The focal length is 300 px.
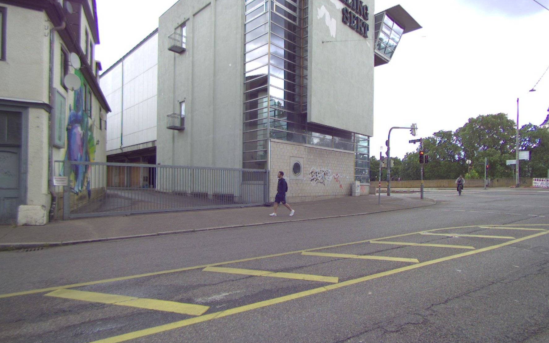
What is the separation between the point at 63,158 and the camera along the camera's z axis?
10319 mm

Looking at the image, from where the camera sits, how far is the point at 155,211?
12497mm

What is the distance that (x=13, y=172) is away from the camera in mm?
9262

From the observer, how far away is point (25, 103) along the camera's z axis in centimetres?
917

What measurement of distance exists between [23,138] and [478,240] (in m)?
12.8

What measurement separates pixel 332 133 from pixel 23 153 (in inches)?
709

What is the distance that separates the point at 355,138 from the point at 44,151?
809 inches

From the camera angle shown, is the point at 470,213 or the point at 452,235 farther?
the point at 470,213

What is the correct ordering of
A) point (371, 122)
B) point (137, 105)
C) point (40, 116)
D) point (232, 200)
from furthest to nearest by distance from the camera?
point (137, 105), point (371, 122), point (232, 200), point (40, 116)

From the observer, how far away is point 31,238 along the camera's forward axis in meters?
7.39

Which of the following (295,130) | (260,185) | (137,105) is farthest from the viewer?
(137,105)

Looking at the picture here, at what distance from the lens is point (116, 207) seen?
13.6 meters

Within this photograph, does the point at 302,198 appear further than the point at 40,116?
Yes

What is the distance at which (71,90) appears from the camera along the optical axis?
43.7 feet

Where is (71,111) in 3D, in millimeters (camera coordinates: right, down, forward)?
(-8954, -2522, 13315)

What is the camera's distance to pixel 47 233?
7937mm

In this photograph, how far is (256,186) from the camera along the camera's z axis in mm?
17925

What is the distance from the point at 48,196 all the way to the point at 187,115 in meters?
14.5

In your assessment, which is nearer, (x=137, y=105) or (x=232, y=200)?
(x=232, y=200)

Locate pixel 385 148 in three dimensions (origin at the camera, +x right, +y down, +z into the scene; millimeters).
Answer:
(9597, -1882, 26507)

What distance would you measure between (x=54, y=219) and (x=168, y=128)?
1677cm

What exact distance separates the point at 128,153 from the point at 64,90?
32274 millimetres

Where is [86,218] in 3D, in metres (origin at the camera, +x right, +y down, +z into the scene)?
(-6.50, 1.55, 10.41)
